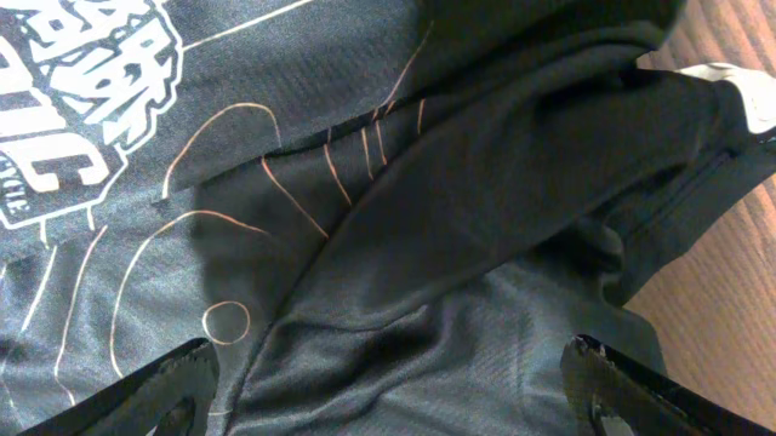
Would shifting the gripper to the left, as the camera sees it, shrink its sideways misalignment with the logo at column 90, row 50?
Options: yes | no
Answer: yes
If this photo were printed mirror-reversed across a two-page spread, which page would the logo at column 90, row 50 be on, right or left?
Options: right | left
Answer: right
